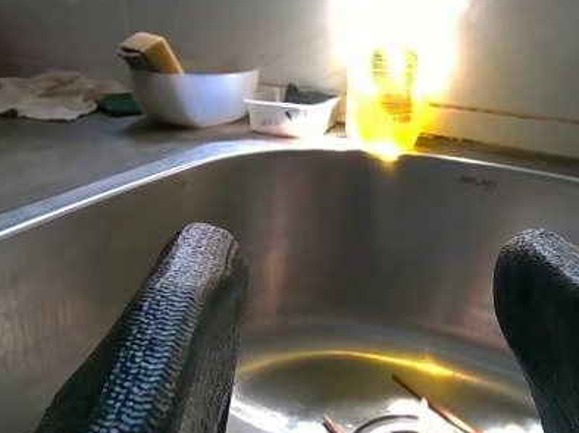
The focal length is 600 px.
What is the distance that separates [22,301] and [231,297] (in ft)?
1.007

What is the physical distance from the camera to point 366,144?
0.551m

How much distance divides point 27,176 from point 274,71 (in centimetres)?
29.6

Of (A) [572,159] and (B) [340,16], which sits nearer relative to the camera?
(A) [572,159]

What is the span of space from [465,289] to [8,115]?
502 mm

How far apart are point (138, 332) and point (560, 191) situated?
0.476m

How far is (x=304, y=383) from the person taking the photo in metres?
0.544

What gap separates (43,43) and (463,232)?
61.8cm

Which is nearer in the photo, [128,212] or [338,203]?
[128,212]

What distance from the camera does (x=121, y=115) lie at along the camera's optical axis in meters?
0.651

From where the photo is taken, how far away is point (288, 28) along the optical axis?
2.058 feet

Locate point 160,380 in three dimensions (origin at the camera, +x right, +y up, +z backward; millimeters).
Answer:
(-13, -17, -61)

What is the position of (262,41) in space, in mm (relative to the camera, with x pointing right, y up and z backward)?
(-29, 190, -646)

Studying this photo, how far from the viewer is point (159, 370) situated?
62 mm

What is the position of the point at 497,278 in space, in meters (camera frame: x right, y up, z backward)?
(0.037, -0.011, -0.104)

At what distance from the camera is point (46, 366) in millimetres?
372

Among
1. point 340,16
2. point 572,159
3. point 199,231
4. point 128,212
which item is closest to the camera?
point 199,231

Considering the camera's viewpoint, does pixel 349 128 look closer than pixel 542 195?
No

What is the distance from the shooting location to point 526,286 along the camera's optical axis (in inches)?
3.59

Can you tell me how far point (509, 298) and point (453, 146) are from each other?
0.478m

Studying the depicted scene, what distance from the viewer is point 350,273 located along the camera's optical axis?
571mm

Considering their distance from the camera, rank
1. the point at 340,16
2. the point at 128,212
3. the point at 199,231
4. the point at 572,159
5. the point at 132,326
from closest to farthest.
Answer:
the point at 132,326
the point at 199,231
the point at 128,212
the point at 572,159
the point at 340,16

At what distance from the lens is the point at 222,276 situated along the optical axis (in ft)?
0.274
